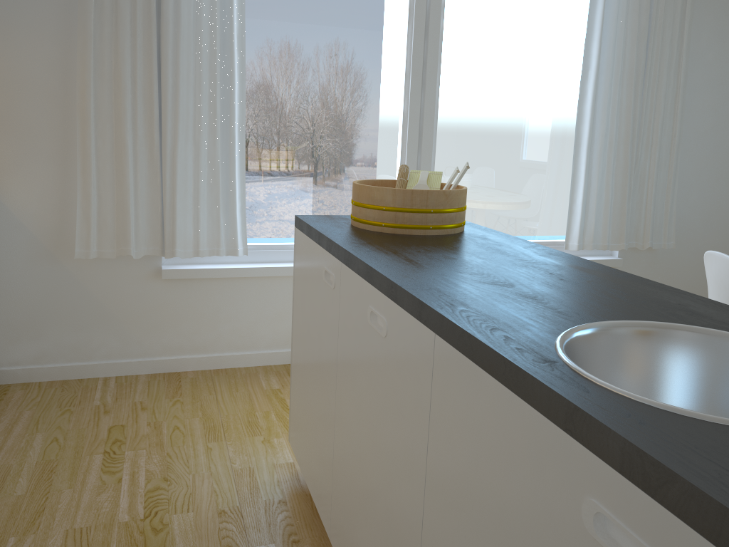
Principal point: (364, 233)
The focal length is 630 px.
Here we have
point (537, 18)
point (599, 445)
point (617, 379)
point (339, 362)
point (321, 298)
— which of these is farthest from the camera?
point (537, 18)

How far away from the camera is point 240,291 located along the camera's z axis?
10.7ft

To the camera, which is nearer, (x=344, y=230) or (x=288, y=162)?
(x=344, y=230)

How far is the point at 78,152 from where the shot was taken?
2845 mm

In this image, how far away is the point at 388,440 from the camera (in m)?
1.33

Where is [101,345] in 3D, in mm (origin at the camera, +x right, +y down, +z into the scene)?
(-1286, 548, 3081)

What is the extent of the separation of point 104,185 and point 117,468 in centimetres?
127

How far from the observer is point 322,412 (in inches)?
73.2

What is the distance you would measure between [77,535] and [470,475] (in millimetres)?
1500

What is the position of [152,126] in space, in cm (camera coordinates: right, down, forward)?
(-98, -49, 290)

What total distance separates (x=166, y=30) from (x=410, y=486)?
7.75ft

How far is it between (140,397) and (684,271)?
11.2 feet

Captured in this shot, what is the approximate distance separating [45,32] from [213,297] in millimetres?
1435

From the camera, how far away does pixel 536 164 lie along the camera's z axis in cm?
377

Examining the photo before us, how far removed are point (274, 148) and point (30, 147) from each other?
112cm

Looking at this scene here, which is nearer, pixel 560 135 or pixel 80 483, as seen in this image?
pixel 80 483

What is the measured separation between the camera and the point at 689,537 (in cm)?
58

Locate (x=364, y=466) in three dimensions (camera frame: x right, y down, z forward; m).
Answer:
(0.00, 0.55, 1.48)

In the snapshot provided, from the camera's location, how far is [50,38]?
9.17 feet

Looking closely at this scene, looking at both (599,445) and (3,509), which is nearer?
(599,445)

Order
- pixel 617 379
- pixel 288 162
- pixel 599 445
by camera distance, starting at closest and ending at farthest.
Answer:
pixel 599 445, pixel 617 379, pixel 288 162

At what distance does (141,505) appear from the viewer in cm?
208

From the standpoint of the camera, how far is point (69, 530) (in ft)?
6.36
